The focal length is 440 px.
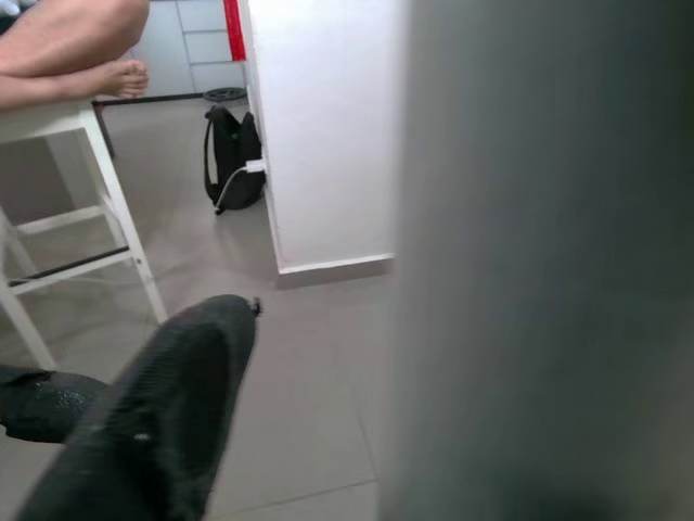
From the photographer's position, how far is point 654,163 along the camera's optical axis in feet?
0.291

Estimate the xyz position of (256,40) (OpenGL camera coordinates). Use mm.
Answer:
(-200, 471, -979)

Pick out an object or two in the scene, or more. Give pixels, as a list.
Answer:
- black bag [233, 157]
- white stool [65, 217]

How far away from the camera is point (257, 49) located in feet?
3.250

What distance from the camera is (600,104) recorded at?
90 mm

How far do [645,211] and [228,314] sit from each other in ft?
0.296

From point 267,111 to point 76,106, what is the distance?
1.332ft

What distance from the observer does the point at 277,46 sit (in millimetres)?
995

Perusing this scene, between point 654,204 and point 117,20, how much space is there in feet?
3.332

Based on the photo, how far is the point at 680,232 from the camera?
0.091 meters

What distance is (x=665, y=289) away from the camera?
95 mm

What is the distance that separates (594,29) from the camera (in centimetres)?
8.7

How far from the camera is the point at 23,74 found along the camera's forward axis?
0.829m

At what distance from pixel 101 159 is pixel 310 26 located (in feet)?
1.828

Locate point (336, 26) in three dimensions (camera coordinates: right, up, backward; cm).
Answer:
(-2.0, 50.7, -98.8)
